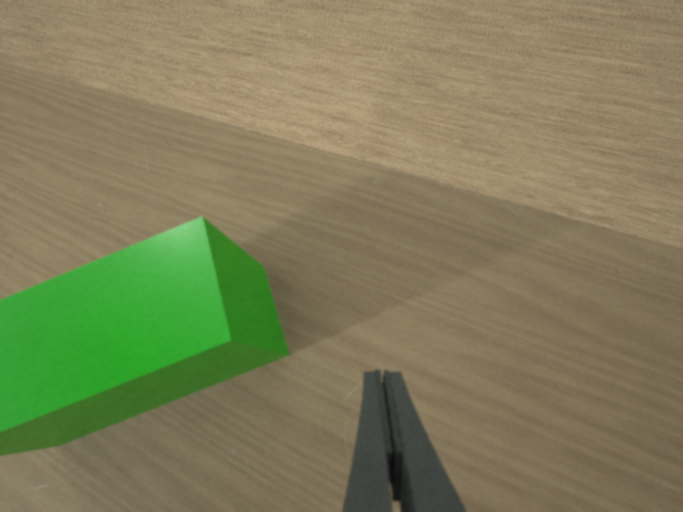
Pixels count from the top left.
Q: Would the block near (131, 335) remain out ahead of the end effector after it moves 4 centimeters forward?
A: No.
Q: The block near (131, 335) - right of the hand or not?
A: No.
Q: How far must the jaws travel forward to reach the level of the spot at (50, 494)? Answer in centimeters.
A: Approximately 4.0 centimeters.
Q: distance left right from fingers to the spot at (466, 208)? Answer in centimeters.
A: 5.0 centimeters to the right.
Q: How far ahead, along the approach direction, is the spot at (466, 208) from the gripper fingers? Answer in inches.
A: Approximately 3.8 inches.
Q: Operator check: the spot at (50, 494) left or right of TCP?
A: Left.
